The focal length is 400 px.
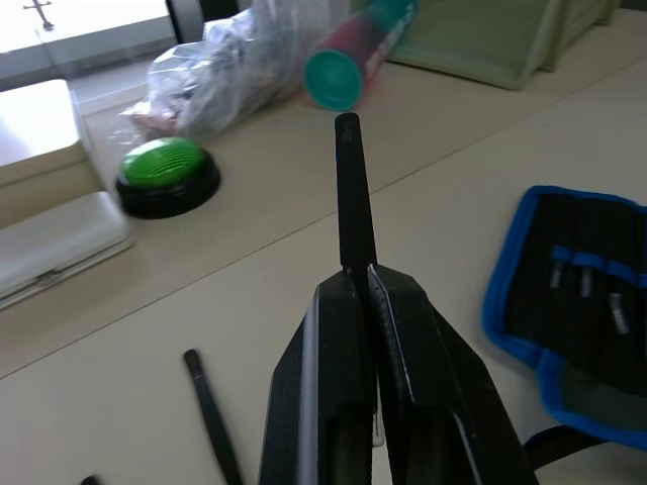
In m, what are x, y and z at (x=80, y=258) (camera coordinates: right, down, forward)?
(-0.169, 0.011, 0.273)

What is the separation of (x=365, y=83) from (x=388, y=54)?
14.7 cm

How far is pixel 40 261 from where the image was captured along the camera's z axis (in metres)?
0.272

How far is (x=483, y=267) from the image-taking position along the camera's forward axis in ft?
0.821

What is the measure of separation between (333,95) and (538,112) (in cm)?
20.7

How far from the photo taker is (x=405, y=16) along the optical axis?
0.502 metres

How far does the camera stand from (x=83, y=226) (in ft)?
0.963

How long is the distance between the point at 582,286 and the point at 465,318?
0.072 metres

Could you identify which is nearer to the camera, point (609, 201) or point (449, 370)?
point (449, 370)

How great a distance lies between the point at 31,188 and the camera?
287mm

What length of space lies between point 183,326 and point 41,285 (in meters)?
0.111

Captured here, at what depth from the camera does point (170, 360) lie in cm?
21.9

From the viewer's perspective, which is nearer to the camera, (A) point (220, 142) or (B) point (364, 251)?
(B) point (364, 251)

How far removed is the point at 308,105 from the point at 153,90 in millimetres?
165

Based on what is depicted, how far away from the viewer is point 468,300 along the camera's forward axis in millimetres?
232

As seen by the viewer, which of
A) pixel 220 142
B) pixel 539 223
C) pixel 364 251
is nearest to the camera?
pixel 364 251

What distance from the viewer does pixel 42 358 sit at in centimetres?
22.8

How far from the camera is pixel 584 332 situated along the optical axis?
205mm

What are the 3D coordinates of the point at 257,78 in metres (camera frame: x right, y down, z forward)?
(-0.065, -0.161, 0.390)

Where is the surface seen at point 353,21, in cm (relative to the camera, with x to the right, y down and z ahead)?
(3.3, -24.6, 44.1)

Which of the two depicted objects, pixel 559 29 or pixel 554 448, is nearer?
pixel 554 448

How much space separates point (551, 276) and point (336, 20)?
0.350 meters

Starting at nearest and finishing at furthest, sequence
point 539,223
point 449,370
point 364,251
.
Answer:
point 449,370 < point 364,251 < point 539,223
